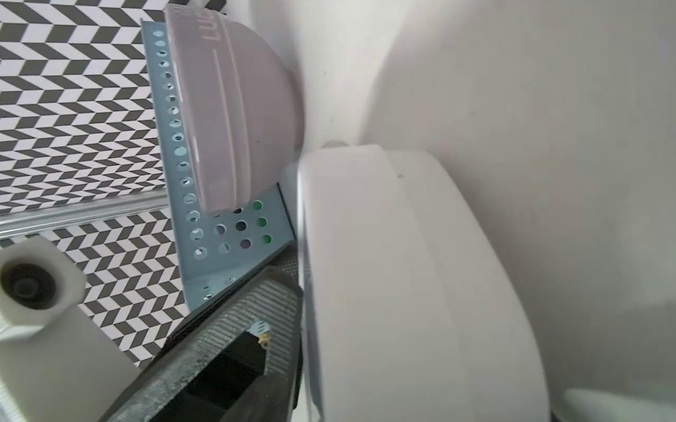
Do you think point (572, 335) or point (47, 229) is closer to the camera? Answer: point (572, 335)
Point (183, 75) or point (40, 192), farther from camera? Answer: point (40, 192)
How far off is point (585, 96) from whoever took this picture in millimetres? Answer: 59
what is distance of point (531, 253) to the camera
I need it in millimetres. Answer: 78
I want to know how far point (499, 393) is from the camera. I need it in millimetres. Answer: 63
